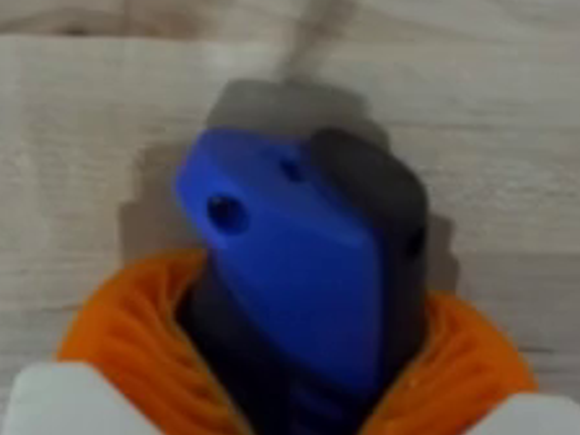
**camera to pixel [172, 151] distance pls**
The camera is 18.5cm from pixel [172, 151].

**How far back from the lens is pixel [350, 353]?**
The camera is 17.2cm from pixel [350, 353].

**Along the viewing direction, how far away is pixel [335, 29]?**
About 17.4cm.

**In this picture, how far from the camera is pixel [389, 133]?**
Its depth is about 18.5cm.

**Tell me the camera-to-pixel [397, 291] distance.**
Roughly 17.3cm.

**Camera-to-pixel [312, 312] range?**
Roughly 17.3cm.

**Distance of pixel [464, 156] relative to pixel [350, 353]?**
roughly 4.7cm

